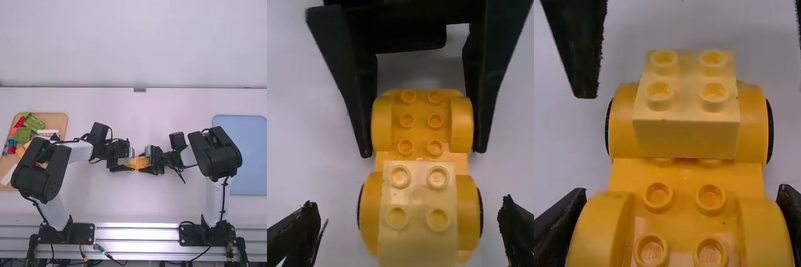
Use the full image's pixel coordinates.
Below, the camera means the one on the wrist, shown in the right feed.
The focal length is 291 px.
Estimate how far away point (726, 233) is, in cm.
8.5
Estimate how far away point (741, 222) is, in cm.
7.8
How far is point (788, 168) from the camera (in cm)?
11.8
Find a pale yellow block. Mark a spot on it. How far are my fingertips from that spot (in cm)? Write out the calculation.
Where the fingertips would meet: pixel (682, 203), depth ~ 9.5 cm
Pale yellow block: pixel (688, 126), depth ~ 8.6 cm
Forward = object depth - fingertip depth = 8.6 - 9.5 = -0.9 cm
Right of the fingertips ~ 0.2 cm
Down from the fingertips ~ -2.6 cm
Total distance = sqrt(forward**2 + right**2 + down**2) = sqrt((-0.9)**2 + 0.2**2 + (-2.6)**2) = 2.8 cm
